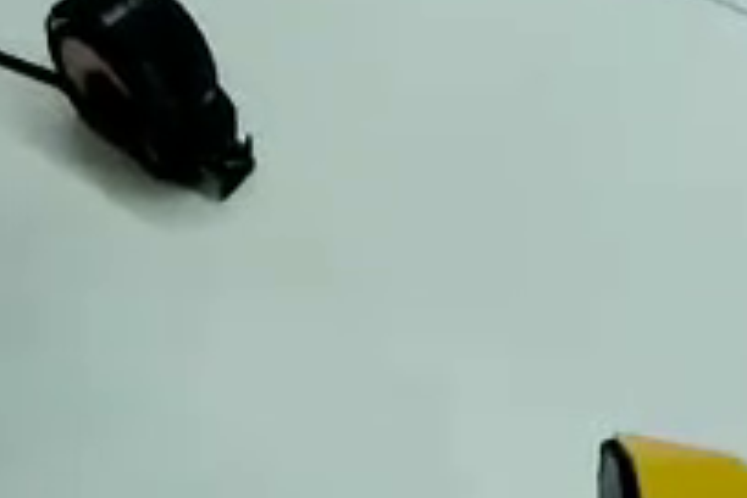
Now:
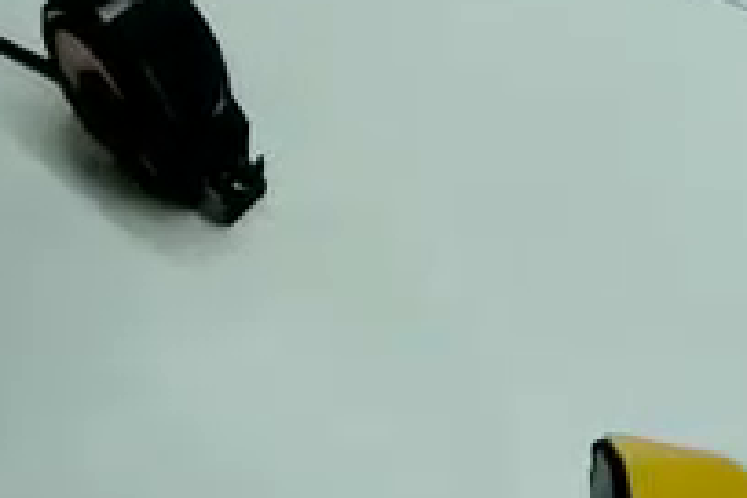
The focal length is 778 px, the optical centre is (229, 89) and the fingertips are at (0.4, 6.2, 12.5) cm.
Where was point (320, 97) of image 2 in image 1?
[300, 93]
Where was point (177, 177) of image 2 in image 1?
[177, 161]
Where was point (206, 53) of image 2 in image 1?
[195, 48]
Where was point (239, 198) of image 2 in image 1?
[231, 173]
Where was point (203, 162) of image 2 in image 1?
[197, 146]
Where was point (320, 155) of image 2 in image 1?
[303, 146]
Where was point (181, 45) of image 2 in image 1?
[173, 44]
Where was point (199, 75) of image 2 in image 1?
[190, 69]
